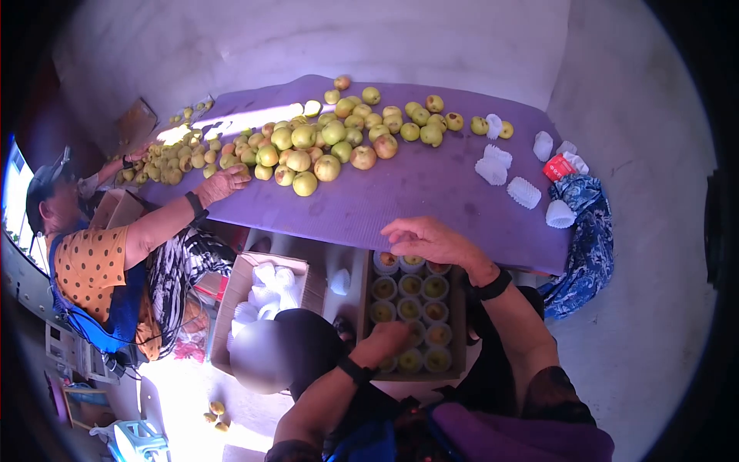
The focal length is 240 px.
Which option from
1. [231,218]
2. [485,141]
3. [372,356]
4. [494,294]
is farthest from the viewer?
[485,141]

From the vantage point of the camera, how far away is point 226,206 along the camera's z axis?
619 mm

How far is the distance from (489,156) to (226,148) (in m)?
0.85

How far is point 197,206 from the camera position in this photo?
513 mm

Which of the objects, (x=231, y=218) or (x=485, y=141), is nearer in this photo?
(x=231, y=218)

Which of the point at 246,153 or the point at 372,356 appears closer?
the point at 372,356

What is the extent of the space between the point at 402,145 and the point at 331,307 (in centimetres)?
63.1

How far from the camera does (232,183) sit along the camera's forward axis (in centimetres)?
57.2

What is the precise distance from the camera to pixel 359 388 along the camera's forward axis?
1.128ft

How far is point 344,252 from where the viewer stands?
980 millimetres

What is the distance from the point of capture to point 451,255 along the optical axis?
1.050 feet

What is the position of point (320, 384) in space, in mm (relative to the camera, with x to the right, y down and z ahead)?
(-68, 256, 323)

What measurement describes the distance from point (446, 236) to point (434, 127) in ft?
1.39

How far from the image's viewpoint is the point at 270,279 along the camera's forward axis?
2.477 ft

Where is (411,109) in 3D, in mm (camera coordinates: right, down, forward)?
(161, -390, 693)

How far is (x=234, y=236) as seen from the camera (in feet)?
3.16

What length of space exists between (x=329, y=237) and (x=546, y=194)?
23.80 inches

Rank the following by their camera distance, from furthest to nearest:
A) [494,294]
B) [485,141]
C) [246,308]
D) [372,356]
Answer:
[246,308]
[485,141]
[372,356]
[494,294]

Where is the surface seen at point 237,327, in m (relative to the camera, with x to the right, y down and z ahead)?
(-0.393, 0.310, 0.620)

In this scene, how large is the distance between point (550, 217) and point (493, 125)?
35.4cm

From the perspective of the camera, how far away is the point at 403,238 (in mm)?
410

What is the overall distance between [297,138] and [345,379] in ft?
1.89
